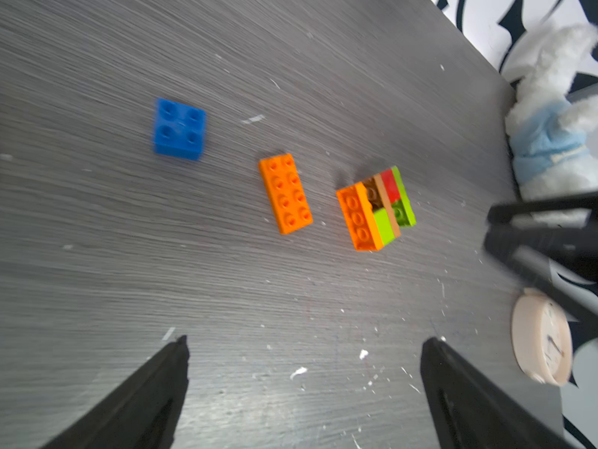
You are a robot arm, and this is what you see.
- Find the distance between the small round clock and the camera. I need it in millimetres. Leave out the unit.
= 390
- Does the width of the orange oblong brick seen at 277,168 exceed 46 mm? Answer yes or no.
= No.
- Could you tell me how far apart the lime green oblong brick seen at 406,220 and the small round clock seen at 539,331 really are? I need it in millimetres. Leave out the unit.
= 327
